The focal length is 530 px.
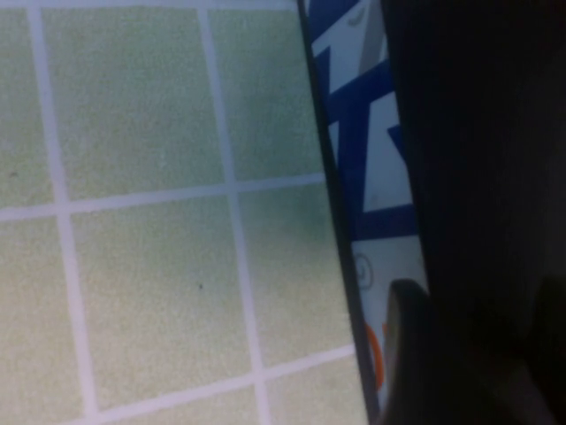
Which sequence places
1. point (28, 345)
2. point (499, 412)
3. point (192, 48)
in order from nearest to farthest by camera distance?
point (499, 412) → point (28, 345) → point (192, 48)

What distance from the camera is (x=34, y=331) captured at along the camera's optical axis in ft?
0.387

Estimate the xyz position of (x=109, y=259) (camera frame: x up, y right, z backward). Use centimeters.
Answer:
(-0.8, -4.0, -12.5)

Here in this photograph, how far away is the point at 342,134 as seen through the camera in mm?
138

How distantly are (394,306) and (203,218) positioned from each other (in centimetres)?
5.2

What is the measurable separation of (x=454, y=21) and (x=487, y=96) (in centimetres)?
1.9

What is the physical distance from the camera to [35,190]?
121 mm

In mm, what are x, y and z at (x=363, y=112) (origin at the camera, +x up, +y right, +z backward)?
(26, 20, -128)

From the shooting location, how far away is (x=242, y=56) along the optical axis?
0.144 m

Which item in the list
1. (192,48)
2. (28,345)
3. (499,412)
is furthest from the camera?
(192,48)

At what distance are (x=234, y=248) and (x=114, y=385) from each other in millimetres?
43

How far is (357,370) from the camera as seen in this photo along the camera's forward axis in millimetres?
149

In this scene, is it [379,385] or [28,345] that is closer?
[28,345]

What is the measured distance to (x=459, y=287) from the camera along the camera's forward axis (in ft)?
0.385

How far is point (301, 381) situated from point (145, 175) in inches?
2.61

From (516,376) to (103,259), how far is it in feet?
0.314

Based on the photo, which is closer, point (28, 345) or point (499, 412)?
point (499, 412)

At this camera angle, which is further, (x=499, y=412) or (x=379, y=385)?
(x=379, y=385)

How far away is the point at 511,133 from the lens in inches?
4.98

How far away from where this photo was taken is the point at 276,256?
14.2 centimetres

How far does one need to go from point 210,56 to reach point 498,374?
0.338 feet

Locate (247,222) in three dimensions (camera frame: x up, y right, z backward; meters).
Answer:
(0.000, -0.009, -0.140)

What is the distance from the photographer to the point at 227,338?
0.135m
